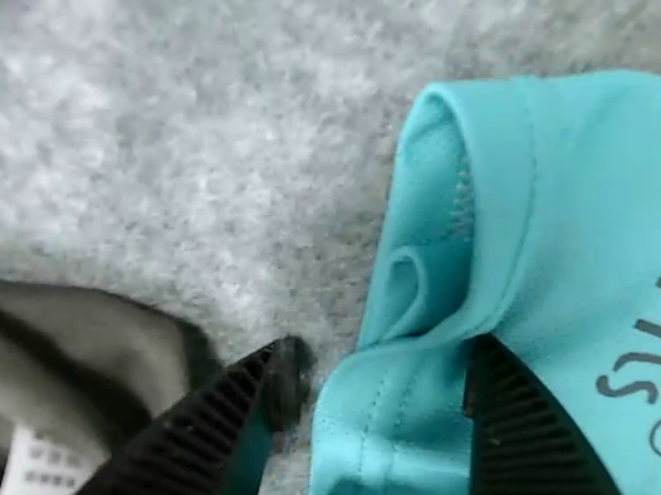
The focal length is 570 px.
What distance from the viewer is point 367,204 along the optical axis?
106 mm

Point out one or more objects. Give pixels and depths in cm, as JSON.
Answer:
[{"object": "olive shirt", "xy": [58, 357], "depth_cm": 10.3}]

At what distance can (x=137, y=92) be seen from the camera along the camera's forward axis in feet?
0.311

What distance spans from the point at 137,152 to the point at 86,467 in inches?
2.15

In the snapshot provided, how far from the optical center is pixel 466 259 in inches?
4.22

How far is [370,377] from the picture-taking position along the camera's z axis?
0.115 meters

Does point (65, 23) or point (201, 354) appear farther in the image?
point (201, 354)

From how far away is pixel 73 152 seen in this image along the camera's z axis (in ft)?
0.325

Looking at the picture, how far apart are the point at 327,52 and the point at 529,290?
0.194 feet

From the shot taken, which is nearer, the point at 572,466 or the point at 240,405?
the point at 572,466

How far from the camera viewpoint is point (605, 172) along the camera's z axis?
10.7 cm

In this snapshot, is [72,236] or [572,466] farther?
[72,236]

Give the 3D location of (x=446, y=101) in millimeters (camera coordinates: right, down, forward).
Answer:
(19, -24, 94)

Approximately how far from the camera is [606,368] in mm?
117

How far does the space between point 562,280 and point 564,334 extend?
0.012 metres

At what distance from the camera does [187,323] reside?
0.116 m

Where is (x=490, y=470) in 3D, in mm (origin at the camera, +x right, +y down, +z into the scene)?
(24, 34, 86)

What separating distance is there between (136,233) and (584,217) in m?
0.084
